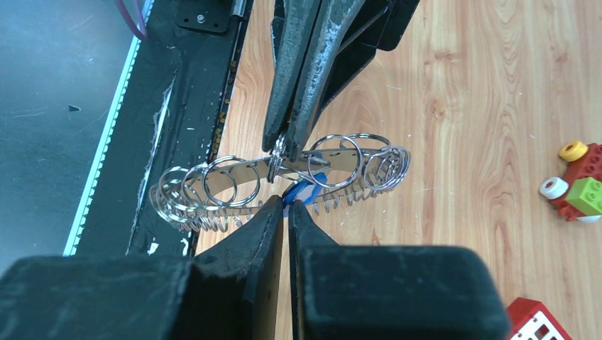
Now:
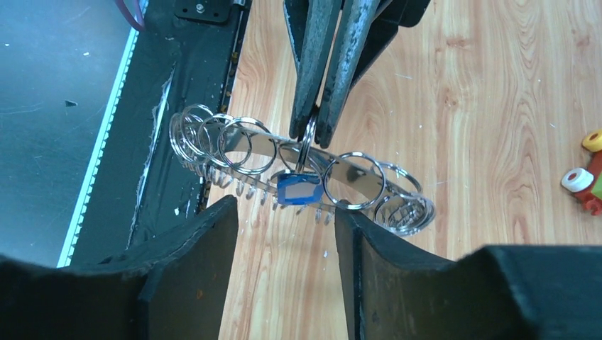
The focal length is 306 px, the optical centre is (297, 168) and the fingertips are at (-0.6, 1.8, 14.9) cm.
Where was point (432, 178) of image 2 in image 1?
[420, 185]
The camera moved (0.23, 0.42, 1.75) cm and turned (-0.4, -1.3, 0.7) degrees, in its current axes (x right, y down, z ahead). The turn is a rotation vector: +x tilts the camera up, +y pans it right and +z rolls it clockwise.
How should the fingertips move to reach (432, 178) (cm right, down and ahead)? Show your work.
Same point in image 1: (420, 185)
Lens distortion: small
With the camera's turn undone = (420, 185) rotated by (0.4, 1.3, -0.7) degrees = (428, 181)
Disparity in x = 428 − 432 = -4 px, too small to triangulate
Depth by eye ≈ 35.9 cm
Right of the camera = (x − centre x) × depth / focal length = (432 − 297) × 35.9 / 306 = 15.8 cm
Down from the camera = (y − centre y) × depth / focal length = (178 − 168) × 35.9 / 306 = 1.2 cm
From the fingertips = (right, down, depth) − fingertips = (15.8, 1.2, 35.9) − (-0.6, 1.8, 14.9) = (16.4, -0.6, 21.0) cm
Between the fingers? no
